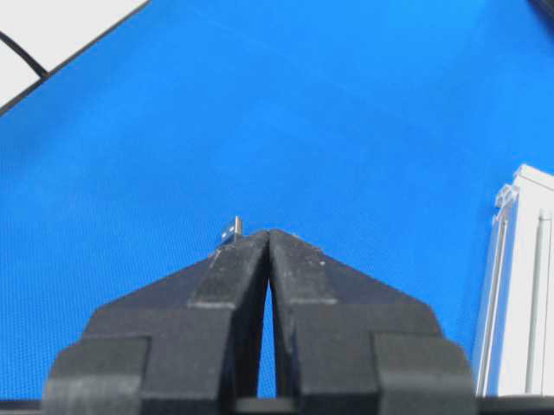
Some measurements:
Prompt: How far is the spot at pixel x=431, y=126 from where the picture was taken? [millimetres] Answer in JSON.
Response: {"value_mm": 364}

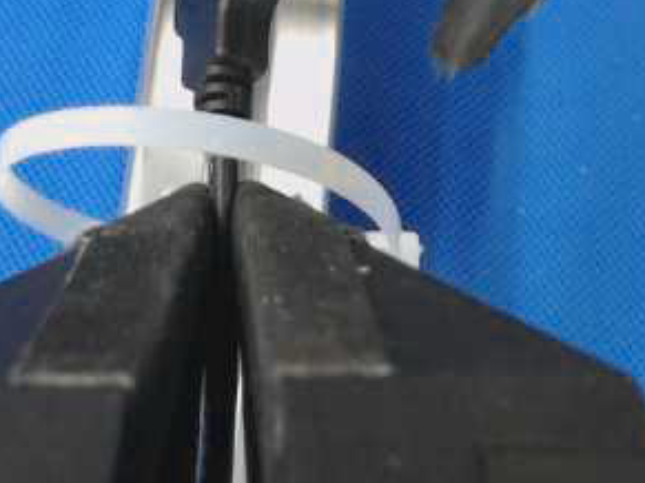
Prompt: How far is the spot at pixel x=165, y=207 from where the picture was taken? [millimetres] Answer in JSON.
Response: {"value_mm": 139}

